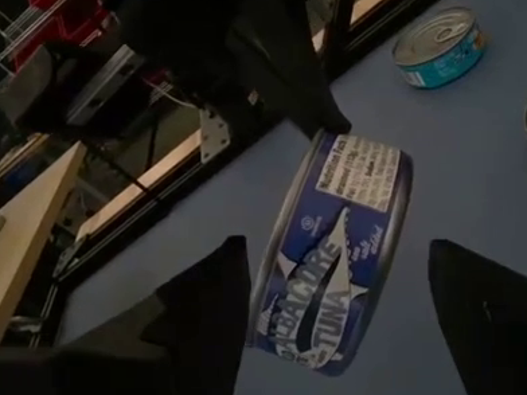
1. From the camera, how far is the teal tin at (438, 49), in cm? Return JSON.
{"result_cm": 40.2}
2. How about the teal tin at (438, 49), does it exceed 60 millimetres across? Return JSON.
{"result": true}
